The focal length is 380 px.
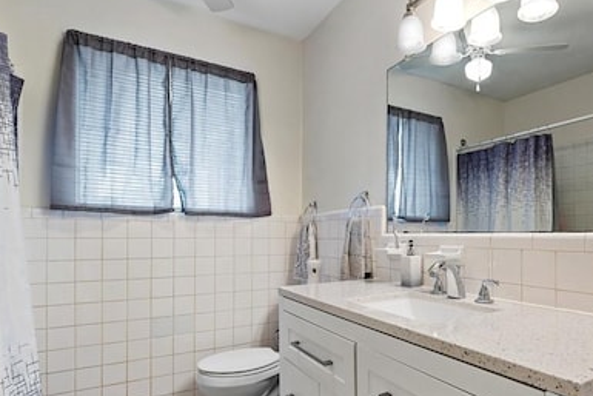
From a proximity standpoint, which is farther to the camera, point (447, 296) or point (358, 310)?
point (447, 296)

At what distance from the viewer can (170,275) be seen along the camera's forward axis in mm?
2334

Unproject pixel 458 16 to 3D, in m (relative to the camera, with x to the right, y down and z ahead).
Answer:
(0.63, -0.69, 1.44)

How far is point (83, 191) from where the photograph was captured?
2.20 meters

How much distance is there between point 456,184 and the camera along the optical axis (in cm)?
145

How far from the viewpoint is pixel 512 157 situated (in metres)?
1.24

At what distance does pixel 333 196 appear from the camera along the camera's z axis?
231 centimetres

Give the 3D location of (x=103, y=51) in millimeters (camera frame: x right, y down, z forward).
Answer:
(-949, -736, 2324)

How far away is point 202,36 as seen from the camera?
2.56m

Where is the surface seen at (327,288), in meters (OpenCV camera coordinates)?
(0.14, 0.37, 1.53)

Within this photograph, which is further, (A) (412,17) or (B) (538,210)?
(A) (412,17)

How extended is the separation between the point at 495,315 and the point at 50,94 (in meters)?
2.32

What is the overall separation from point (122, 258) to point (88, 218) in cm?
26

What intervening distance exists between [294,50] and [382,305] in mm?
2065

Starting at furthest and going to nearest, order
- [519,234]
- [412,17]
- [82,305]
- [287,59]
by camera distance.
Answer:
1. [287,59]
2. [82,305]
3. [412,17]
4. [519,234]

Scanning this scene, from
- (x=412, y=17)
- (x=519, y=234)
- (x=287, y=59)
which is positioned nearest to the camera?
(x=519, y=234)

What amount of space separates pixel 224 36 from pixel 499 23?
5.76 ft

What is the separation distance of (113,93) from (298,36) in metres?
1.20

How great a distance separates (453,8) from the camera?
145cm

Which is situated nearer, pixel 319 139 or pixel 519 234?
pixel 519 234

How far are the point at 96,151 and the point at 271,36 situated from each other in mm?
1303

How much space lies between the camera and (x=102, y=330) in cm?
219

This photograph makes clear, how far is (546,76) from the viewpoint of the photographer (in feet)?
3.77
